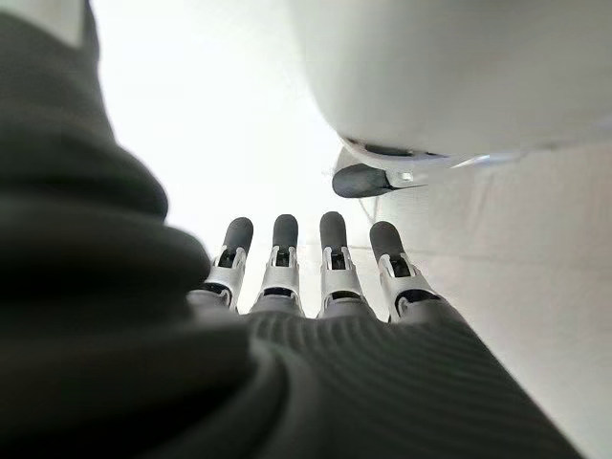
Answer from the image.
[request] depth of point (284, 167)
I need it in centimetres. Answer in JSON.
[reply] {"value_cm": 56.5}
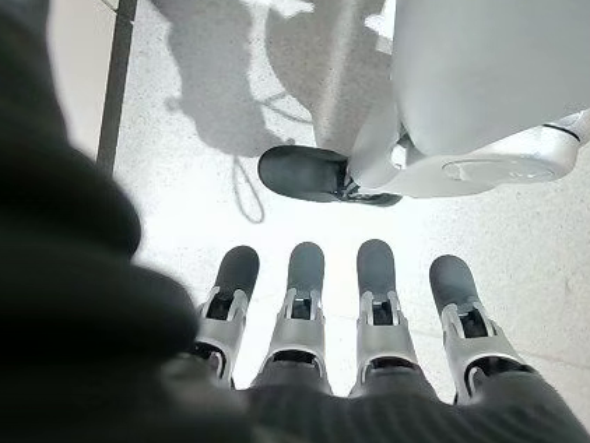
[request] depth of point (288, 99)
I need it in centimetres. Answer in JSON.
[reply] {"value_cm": 50.7}
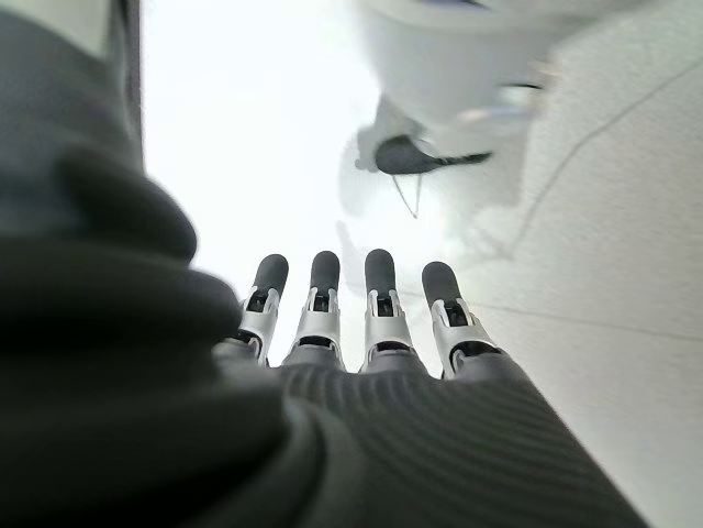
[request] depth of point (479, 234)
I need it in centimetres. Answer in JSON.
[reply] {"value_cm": 53.4}
